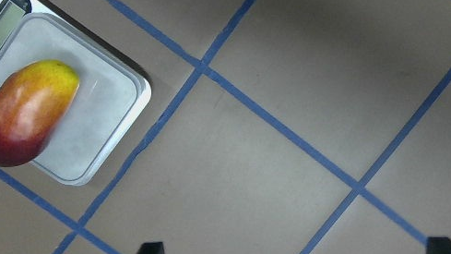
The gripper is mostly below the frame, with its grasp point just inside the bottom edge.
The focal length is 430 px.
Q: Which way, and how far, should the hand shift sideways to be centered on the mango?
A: Approximately 23.4 cm to the left.
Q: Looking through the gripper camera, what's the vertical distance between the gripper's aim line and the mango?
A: Looks like 1.1 cm up.
